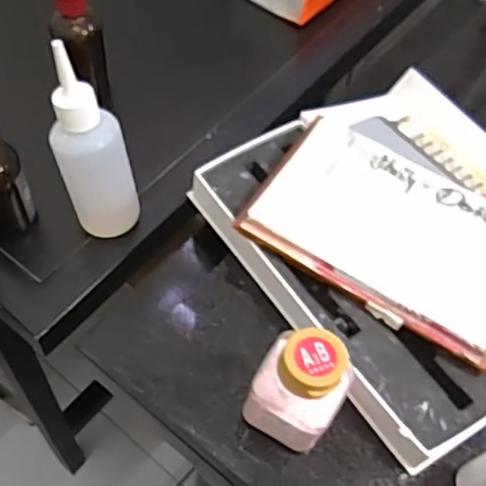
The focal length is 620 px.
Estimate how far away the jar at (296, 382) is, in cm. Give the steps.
Opposite edges: (332, 333), (270, 437)
Actual size ≈ 6.0 cm
Size in pixels = √((332 − 270)² + (437 − 333)²) = 121 px
Distance = focal length × actual size / size in pixels = 620 × 6.0 / 121 = 30.7 cm
